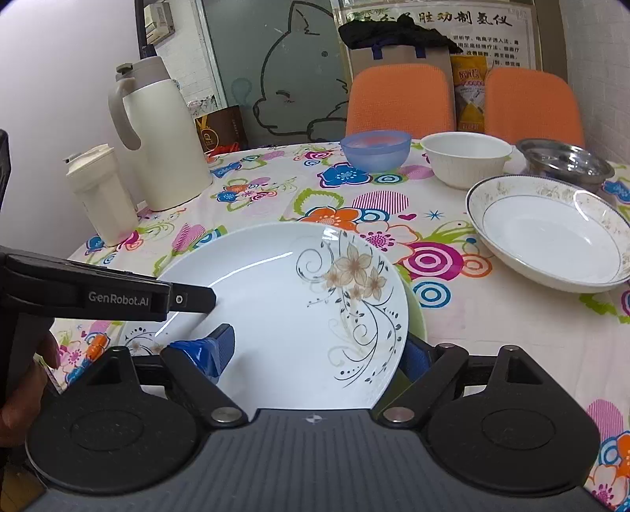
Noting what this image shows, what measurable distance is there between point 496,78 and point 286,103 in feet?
3.886

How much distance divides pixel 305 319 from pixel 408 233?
0.144 metres

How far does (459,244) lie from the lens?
0.770 feet

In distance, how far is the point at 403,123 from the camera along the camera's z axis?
2.787 feet

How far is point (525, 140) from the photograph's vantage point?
0.309m

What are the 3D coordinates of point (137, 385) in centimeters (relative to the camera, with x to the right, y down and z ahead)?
(-4.6, 3.3, 6.1)

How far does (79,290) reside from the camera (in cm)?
8.6

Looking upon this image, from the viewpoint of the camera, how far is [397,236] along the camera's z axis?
10.33 inches

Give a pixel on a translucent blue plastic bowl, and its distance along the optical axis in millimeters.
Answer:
(375, 151), 351 millimeters

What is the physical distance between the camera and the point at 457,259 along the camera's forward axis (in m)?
0.220

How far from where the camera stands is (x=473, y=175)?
0.283 m

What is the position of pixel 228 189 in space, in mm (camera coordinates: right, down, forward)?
(-140, -110, 452)

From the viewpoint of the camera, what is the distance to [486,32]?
2.790 ft

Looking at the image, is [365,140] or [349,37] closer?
[365,140]

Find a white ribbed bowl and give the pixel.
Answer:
(466, 157)

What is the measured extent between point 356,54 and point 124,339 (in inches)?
51.84

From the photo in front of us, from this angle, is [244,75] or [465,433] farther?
[244,75]

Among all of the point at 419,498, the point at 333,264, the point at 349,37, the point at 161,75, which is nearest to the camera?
the point at 419,498

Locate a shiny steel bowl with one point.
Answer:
(567,161)

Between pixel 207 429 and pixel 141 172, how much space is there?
47.7 cm
